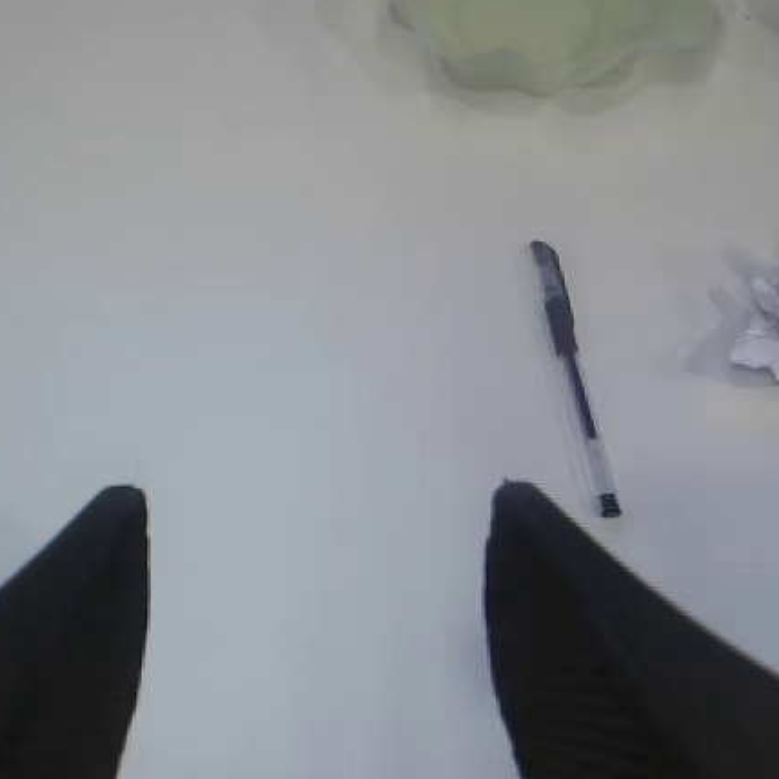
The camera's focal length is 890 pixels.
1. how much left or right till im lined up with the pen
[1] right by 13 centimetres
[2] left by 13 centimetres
[1]
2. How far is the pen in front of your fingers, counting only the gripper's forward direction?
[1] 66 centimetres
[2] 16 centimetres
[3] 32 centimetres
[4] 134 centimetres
[3]
